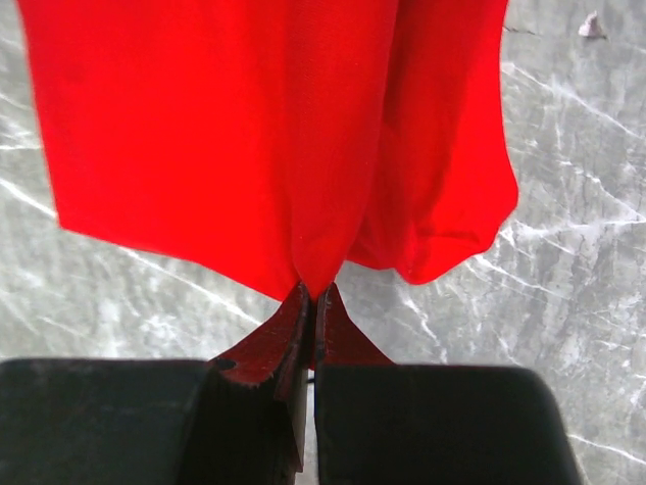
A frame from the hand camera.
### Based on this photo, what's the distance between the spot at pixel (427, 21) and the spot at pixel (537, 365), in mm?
186 mm

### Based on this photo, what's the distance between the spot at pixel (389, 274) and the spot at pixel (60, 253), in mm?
202 mm

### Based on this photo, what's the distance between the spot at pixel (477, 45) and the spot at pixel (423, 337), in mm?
150 mm

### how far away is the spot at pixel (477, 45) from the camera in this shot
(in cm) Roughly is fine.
17 cm

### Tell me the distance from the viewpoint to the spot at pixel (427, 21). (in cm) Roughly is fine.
17 cm

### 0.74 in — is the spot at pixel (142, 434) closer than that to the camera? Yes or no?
no

